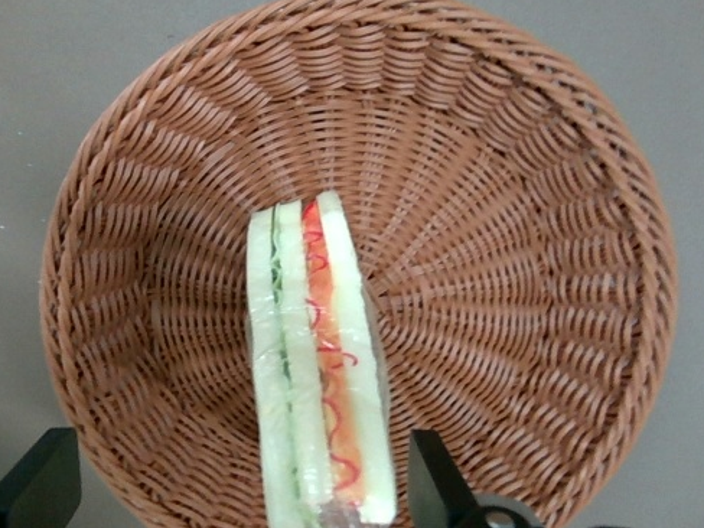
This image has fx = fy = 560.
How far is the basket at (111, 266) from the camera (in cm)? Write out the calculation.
Physical span ≈ 29.0 cm
Edge pixels: (59, 393), (654, 181)
Span in pixels = √((654 − 59)² + (393 − 181)²) = 632 px
Depth = focal length × physical span / span in pixels = 560 × 29.0 / 632 = 25.7 cm
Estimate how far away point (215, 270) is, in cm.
29.6
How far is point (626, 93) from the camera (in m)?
0.29
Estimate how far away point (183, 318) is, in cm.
30.2
